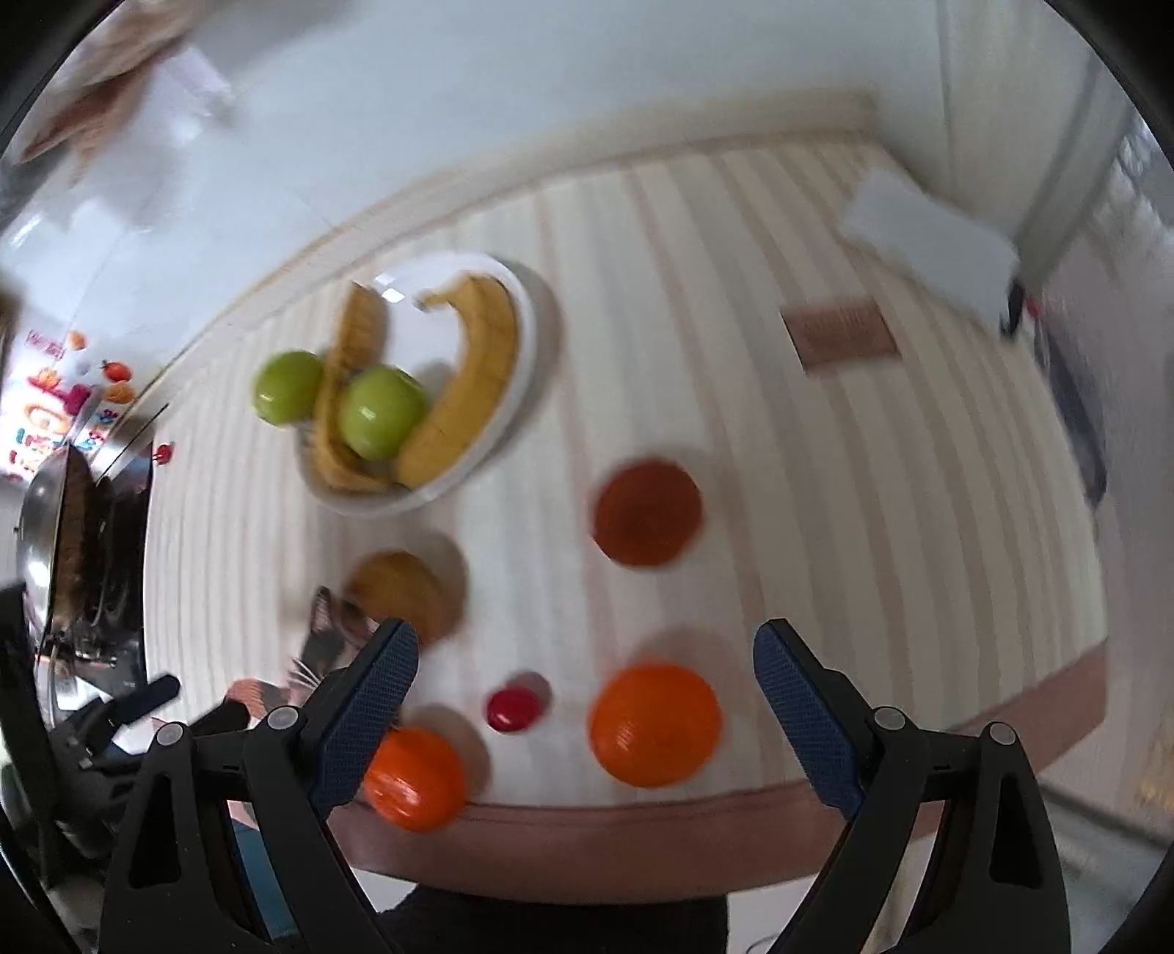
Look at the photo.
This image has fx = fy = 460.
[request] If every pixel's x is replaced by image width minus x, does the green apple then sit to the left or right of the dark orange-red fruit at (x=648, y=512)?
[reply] right
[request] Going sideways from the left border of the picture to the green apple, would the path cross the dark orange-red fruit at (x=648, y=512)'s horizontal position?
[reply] no
